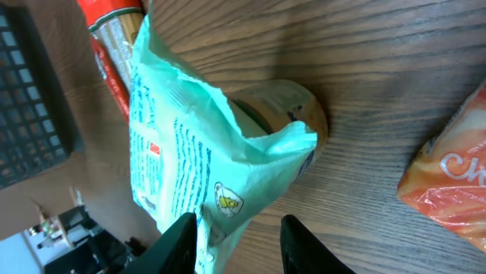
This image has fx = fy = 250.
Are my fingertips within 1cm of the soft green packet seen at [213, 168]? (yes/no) no
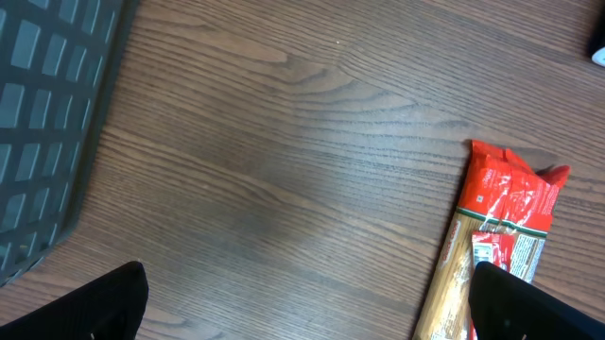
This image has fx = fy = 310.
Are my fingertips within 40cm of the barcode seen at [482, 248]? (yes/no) yes
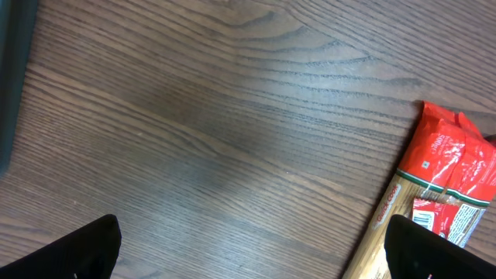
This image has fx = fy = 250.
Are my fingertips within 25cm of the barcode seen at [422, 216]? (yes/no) yes
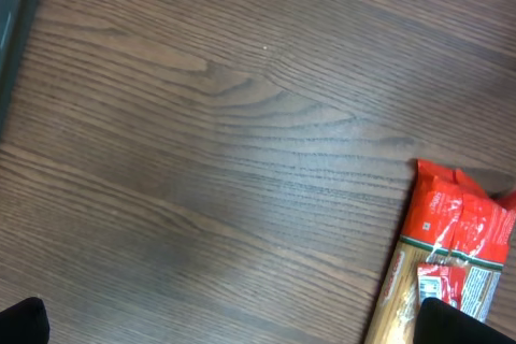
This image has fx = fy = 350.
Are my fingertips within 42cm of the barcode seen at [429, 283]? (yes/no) yes
